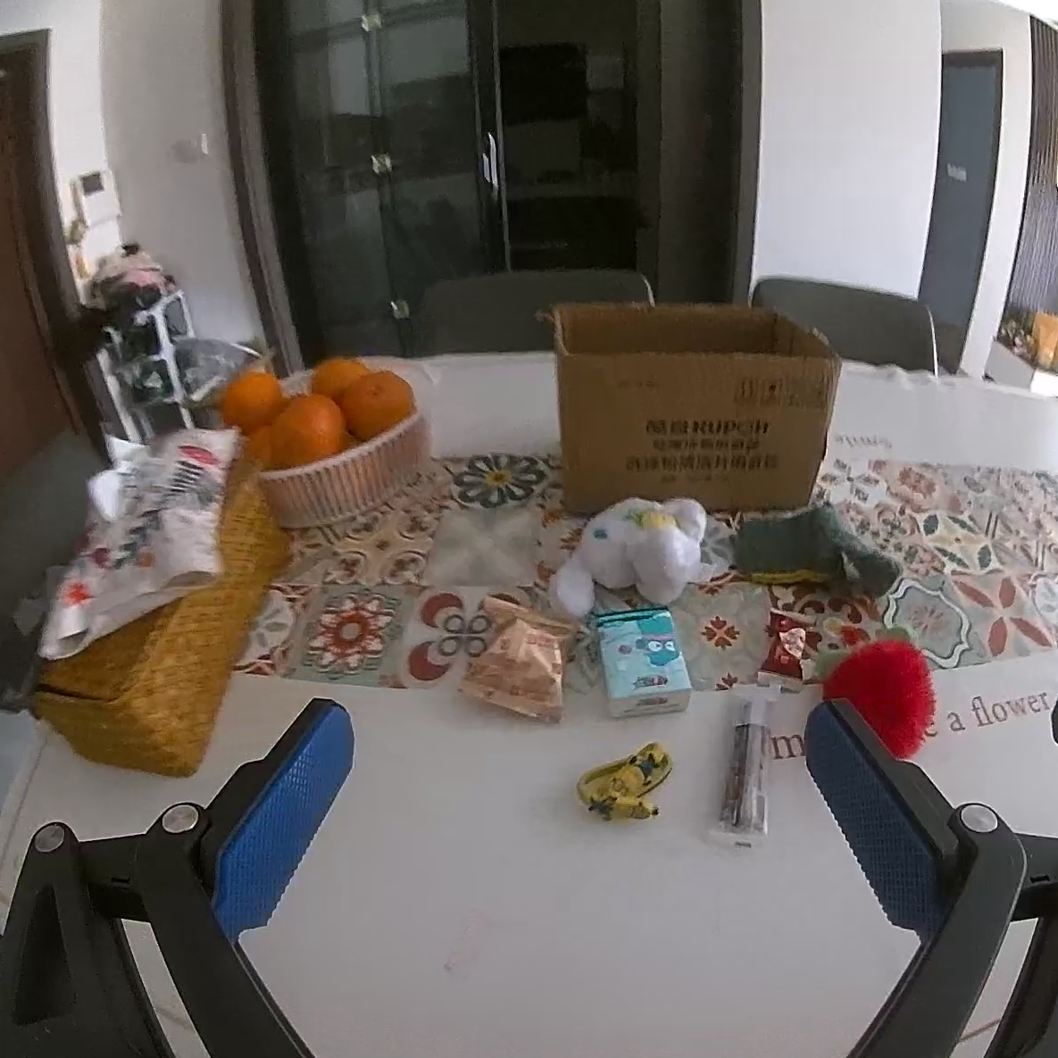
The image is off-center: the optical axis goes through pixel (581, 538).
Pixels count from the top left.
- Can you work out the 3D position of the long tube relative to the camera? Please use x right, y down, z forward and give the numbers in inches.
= [3.8, 5.1, 11.2]
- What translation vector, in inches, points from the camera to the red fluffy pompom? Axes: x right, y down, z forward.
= [7.3, 3.4, 11.2]
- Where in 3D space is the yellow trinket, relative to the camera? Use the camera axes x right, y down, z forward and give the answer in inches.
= [1.0, 5.0, 11.2]
